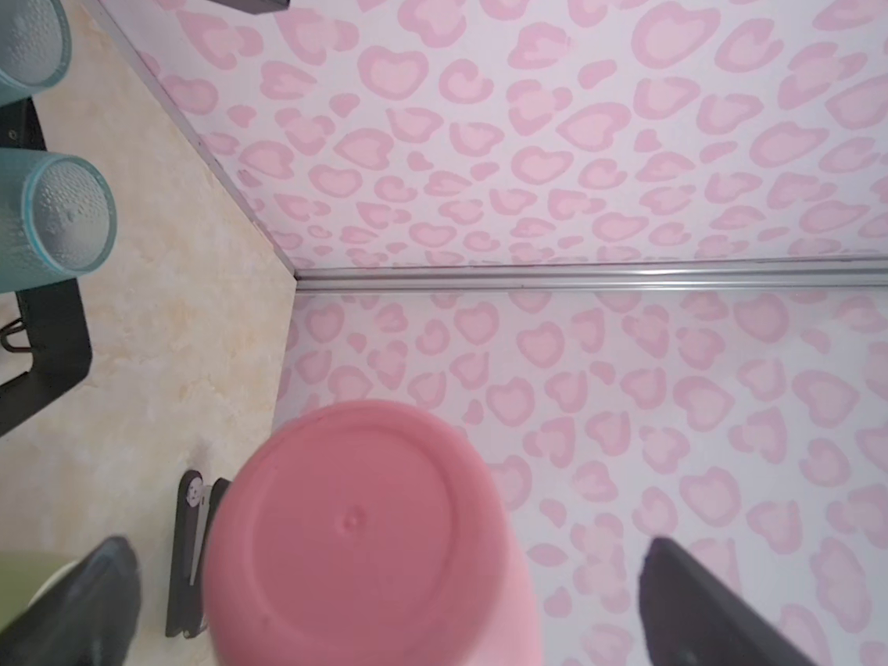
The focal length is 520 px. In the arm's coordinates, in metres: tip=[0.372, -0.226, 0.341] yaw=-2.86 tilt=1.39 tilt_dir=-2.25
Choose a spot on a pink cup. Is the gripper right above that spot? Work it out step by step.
Pink cup: pixel (369, 592)
Where the gripper would land: (378, 571)
Gap right in the picture ~ -0.013 m
Gap up in the picture ~ 0.003 m
Picture right, in the arm's axes = (cos(yaw), sin(yaw)) = (cos(-2.86), sin(-2.86)) = (-0.961, -0.278)
Picture up, in the arm's axes = (-sin(yaw), cos(yaw)) = (0.278, -0.961)
Move = gap right * picture right + gap up * picture up = -0.013 * (-0.961, -0.278) + 0.003 * (0.278, -0.961) = (0.013, 0.001) m
Target = tip + move = (0.372, -0.226) + (0.013, 0.001) = (0.385, -0.225) m
Length of the move = sqrt(0.013**2 + 0.001**2) = 0.013 m
Lined up (within 0.02 m)? 0.013 < 0.02, so yes
